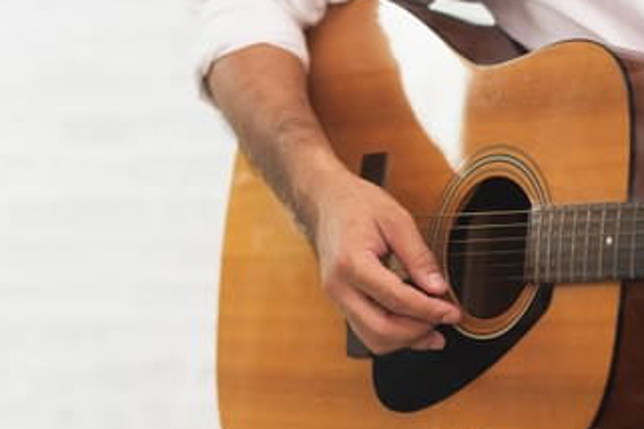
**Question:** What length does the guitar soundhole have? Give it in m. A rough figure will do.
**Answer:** 0.1 metres.

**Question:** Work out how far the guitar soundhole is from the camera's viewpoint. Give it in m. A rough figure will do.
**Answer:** 1.7 metres.

